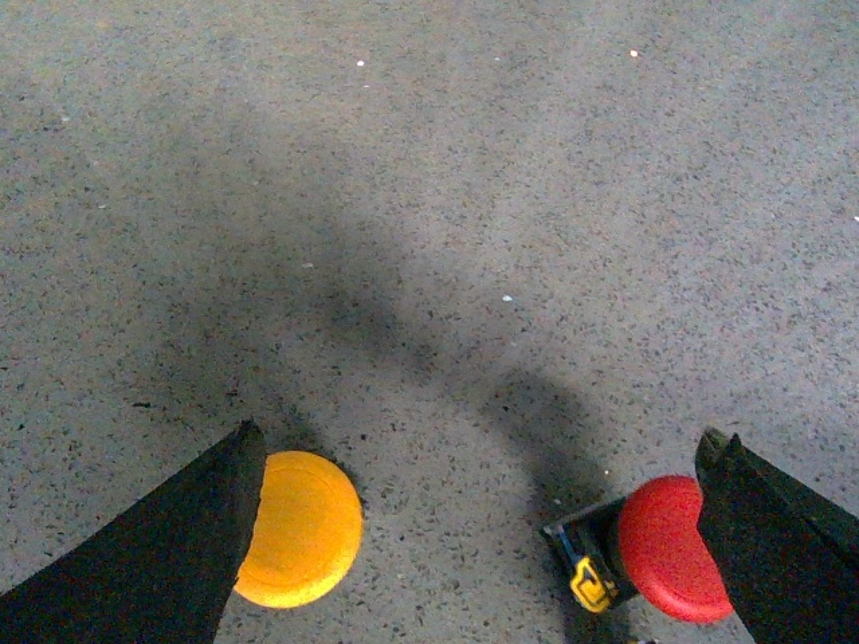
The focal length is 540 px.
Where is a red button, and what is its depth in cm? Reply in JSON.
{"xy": [669, 564], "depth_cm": 14.5}
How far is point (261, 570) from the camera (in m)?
0.135
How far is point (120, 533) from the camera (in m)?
0.070
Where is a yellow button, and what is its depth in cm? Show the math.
Location: (309, 526)
Opposite edges: (287, 607), (324, 459)
Span in the image = sqrt((324 - 287)^2 + (607 - 459)^2) = 153 px
Real span: about 3.8 cm
Distance = focal length * real span / span in the image = 540 * 3.8 / 153 = 13.4 cm
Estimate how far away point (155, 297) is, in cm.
24.5
